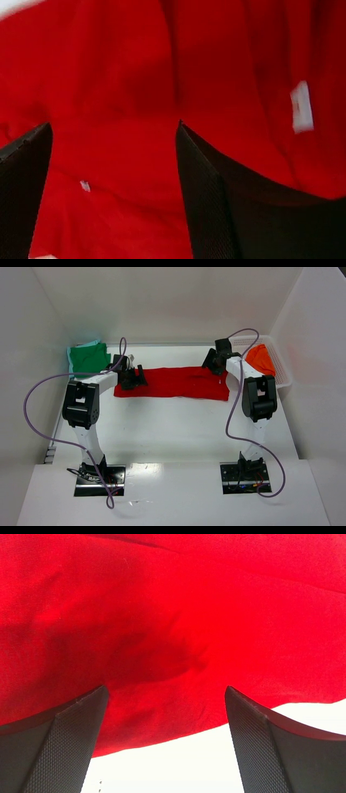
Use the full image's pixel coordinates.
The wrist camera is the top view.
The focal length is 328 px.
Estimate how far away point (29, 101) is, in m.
0.236
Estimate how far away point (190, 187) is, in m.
0.113
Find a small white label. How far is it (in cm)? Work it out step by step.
Pixel: (301, 107)
Opposite edges: (300, 82), (303, 131)
Apparent size = √((303 − 300)² + (131 − 82)²) = 49 px
Real size ≈ 2.7 cm
Distance from the camera = focal length × real size ÷ apparent size = 328 × 2.7 ÷ 49 = 18.1 cm
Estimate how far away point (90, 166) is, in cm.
23.0
